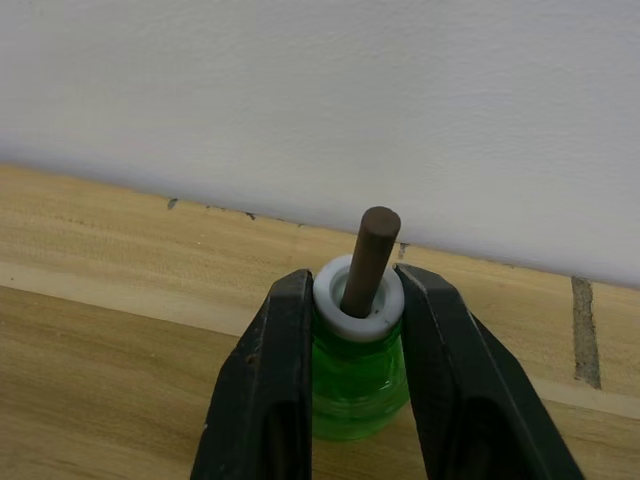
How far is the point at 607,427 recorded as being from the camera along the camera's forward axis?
0.121 metres

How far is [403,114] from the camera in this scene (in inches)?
5.64

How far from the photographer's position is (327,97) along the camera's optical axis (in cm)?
14.4

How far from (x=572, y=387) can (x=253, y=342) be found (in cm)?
11.5

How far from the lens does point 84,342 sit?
0.426ft

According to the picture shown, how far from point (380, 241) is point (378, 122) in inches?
3.48

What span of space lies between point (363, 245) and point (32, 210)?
16.0cm

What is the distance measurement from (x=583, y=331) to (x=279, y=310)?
0.412 feet

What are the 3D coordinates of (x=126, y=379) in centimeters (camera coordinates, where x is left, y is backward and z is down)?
(6.2, -12.3, 4.4)

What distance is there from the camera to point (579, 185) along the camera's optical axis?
0.491 ft

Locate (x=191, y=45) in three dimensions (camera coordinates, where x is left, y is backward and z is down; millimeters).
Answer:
(47, -138, -69)

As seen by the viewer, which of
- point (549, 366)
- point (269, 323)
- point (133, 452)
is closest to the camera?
point (269, 323)

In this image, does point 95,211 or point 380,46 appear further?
point 95,211

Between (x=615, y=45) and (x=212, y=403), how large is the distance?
14.7 cm

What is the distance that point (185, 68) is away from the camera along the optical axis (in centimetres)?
14.5

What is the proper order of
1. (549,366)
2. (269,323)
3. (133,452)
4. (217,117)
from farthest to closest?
(217,117) > (549,366) > (133,452) > (269,323)

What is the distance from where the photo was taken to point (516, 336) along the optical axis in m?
0.139

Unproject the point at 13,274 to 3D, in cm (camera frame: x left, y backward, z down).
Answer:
(11.6, -14.4, 1.3)

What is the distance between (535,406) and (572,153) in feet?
0.379

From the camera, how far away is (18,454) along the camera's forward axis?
10.8 cm

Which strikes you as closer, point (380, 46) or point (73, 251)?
point (380, 46)

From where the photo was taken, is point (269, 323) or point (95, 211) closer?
point (269, 323)

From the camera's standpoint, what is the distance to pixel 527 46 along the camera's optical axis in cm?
12.0
